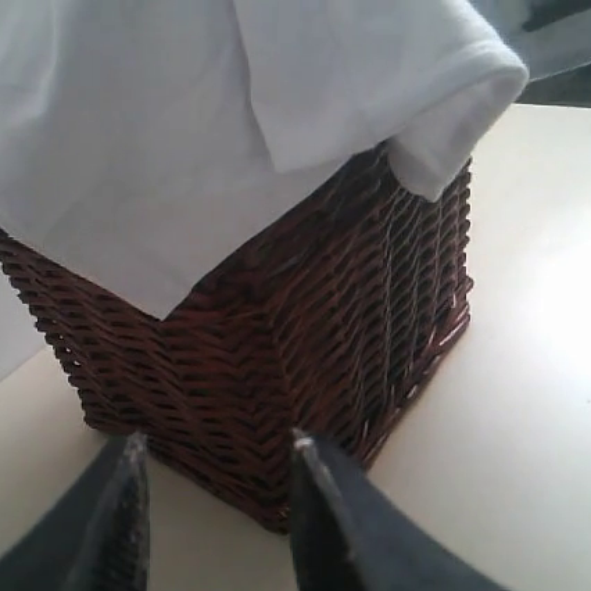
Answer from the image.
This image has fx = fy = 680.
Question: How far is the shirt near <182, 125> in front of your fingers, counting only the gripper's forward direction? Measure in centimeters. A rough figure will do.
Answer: 14 centimeters forward.

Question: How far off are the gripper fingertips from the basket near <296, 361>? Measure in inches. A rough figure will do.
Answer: Something like 10 inches.

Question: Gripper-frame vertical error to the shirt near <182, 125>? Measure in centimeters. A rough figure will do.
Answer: Go 5 centimeters up.

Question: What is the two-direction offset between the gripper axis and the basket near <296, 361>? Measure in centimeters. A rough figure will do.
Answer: You'd move 4 centimeters right and 8 centimeters down.

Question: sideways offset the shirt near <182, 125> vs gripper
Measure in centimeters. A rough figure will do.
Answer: That's 1 centimeter to the left.

